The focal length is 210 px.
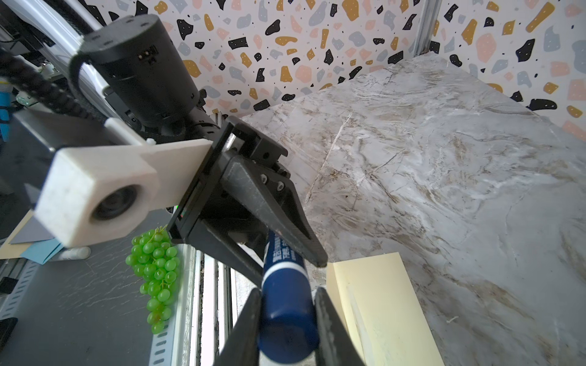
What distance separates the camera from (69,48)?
0.216 meters

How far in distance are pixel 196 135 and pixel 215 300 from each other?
0.987 feet

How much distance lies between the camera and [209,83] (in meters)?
0.653

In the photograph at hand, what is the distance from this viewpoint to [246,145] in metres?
0.155

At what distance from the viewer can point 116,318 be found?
1.235 feet

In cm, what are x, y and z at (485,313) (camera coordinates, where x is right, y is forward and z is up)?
(26.9, 28.1, -16.9)

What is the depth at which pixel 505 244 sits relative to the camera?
1.054 ft

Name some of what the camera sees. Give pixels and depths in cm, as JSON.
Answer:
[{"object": "glue stick", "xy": [285, 285], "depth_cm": 9.0}, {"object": "envelope", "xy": [390, 304], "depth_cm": 30.6}]

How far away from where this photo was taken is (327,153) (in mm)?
508

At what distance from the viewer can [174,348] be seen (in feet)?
1.085

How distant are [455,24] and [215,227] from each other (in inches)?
32.48

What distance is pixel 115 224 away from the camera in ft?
0.299

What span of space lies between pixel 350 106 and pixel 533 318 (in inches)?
20.00

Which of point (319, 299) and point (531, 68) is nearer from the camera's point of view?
point (319, 299)

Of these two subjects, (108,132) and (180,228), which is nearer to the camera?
(108,132)

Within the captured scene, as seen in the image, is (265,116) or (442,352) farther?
(265,116)

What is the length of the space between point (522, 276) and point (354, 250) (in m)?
0.231

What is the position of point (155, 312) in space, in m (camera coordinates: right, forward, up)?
(-0.219, 0.338, -0.203)
